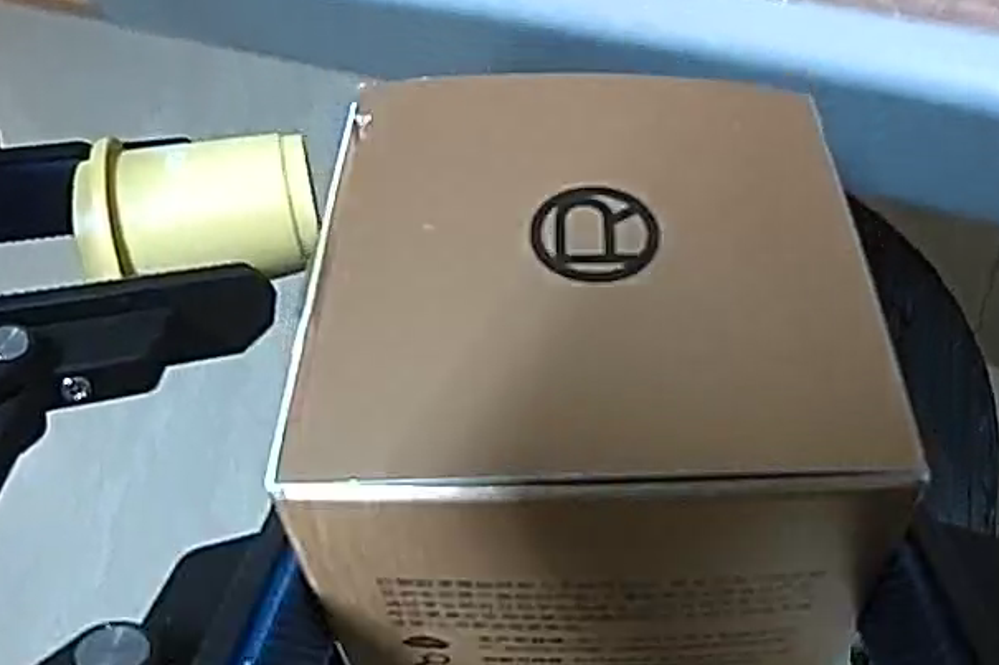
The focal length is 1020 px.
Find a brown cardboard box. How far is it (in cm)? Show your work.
Pixel: (593, 370)
Endpoints: (289, 385), (902, 385)
Size in the image = 902 - 289 = 613 px
Real size ≈ 5.5 cm
Depth = focal length * real size / size in the image = 1020 * 5.5 / 613 = 9.2 cm
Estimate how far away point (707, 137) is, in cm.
10.9
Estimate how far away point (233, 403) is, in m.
1.25
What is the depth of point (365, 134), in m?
0.11
